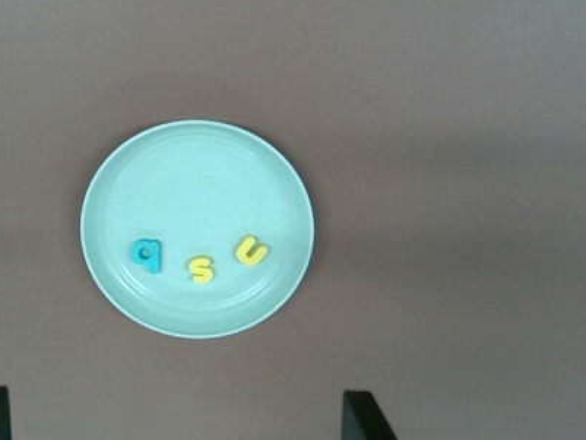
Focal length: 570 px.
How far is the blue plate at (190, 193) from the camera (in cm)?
49.7
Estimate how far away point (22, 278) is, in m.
0.525
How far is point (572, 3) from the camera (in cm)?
44.4
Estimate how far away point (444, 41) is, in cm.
45.5
